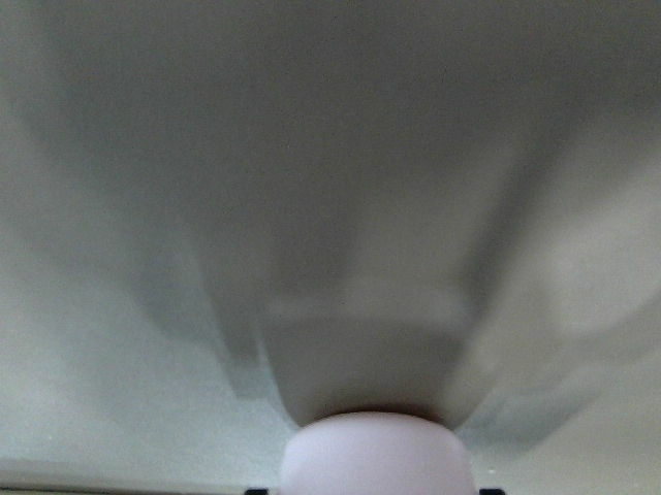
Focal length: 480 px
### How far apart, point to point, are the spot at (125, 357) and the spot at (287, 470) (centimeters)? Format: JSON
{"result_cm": 5.6}

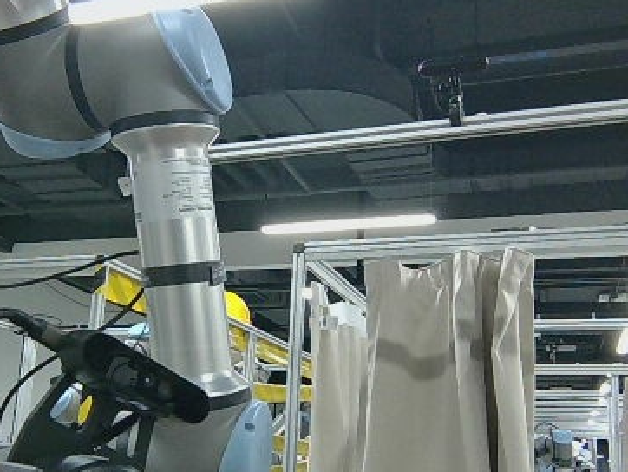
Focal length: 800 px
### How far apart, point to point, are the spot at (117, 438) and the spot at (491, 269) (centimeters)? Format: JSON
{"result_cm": 164.6}

